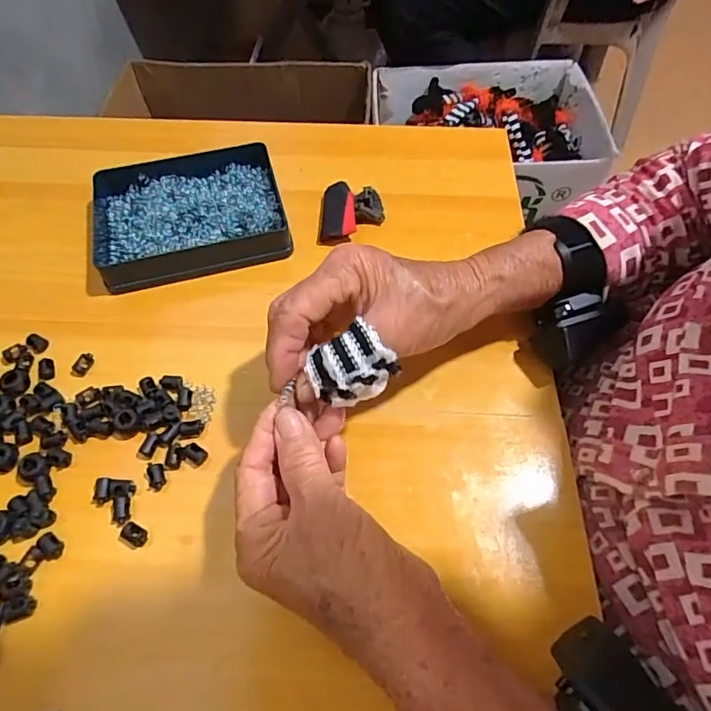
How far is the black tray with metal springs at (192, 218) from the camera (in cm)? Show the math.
Edges: (91, 236), (282, 200)
True size ~ 16.0 cm
Apparent size = sqrt((282 - 91)**2 + (236 - 200)**2) = 194 px
Focal length ~ 510 px
Distance = focal length * true size / apparent size = 510 * 16.0 / 194 = 42.1 cm
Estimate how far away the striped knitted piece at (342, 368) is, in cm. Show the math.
Edges: (300, 400), (384, 344)
True size ~ 5.4 cm
Apparent size = sqrt((384 - 300)**2 + (400 - 344)**2) = 101 px
Distance = focal length * true size / apparent size = 510 * 5.4 / 101 = 27.3 cm
